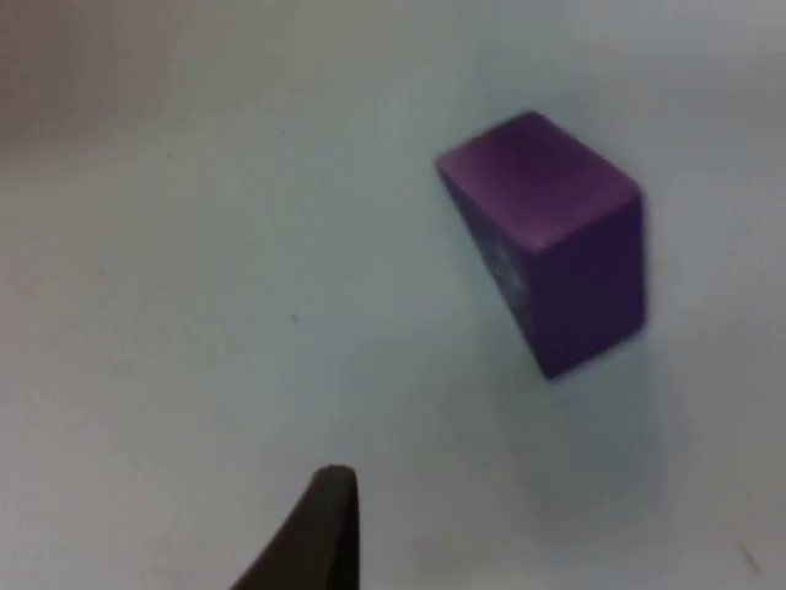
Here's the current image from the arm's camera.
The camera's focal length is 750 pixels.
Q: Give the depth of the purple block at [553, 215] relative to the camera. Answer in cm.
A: 15.6 centimetres or so.
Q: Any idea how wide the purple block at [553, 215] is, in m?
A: I'd put it at 0.039 metres.
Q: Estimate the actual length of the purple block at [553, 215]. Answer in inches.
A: About 2.4 inches.
